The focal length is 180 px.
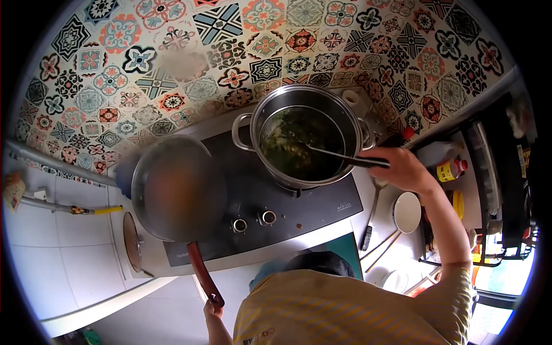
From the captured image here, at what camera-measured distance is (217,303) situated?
0.350 metres

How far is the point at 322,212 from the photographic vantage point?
1.874 feet

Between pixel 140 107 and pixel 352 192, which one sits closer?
pixel 140 107

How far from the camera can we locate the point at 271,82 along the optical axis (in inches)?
20.55

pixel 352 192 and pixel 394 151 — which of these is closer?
pixel 394 151

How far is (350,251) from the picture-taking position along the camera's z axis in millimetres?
552

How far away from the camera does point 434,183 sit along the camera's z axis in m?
0.186

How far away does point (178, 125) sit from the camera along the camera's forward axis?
56.6 cm

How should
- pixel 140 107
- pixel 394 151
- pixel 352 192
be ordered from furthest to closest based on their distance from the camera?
pixel 352 192 → pixel 140 107 → pixel 394 151

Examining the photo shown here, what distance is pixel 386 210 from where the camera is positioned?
564mm

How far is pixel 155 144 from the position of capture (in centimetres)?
49.2

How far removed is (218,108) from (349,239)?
0.656m

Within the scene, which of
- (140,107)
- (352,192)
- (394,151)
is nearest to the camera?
(394,151)

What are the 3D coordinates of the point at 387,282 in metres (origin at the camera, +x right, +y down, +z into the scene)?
(0.471, 0.407, 0.516)

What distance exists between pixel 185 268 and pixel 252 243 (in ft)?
0.893

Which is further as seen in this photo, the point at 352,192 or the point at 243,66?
the point at 352,192

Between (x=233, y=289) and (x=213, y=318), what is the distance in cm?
94.1

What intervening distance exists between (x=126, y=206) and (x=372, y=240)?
3.344ft

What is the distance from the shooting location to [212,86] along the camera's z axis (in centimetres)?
45.6

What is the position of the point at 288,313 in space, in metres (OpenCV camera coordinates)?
(0.027, 0.215, 0.231)

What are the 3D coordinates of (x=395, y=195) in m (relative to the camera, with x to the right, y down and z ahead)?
(0.492, 0.052, 0.576)

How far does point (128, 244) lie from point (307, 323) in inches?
28.72

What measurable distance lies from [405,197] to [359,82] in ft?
1.651
